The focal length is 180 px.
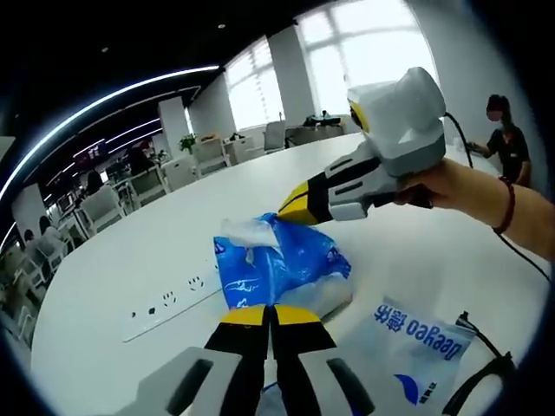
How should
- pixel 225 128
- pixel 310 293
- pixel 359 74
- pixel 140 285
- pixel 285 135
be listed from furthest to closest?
pixel 225 128 > pixel 285 135 > pixel 359 74 > pixel 140 285 > pixel 310 293

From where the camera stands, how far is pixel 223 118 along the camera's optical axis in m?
4.287

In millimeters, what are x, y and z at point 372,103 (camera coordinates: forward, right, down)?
(96, 69, -82)

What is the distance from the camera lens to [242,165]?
2.732 ft

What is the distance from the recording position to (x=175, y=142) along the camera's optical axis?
4576mm

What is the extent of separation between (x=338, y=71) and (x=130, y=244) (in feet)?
8.581

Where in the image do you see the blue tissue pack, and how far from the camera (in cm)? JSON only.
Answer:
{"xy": [282, 269], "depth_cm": 14.2}

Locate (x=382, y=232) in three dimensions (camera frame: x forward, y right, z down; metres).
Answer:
(0.236, 0.159, 0.019)

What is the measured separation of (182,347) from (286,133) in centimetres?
269.6

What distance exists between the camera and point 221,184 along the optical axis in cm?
60.3

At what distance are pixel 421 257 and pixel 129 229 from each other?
2.293 feet

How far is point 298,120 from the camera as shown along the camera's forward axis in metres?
2.580

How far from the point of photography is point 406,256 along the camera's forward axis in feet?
0.607

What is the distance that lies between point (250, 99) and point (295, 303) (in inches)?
166.37

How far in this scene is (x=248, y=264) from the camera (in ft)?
0.526

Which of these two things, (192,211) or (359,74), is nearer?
(192,211)

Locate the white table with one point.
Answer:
[112, 260]

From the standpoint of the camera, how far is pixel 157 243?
0.335 m

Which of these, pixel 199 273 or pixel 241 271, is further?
pixel 199 273
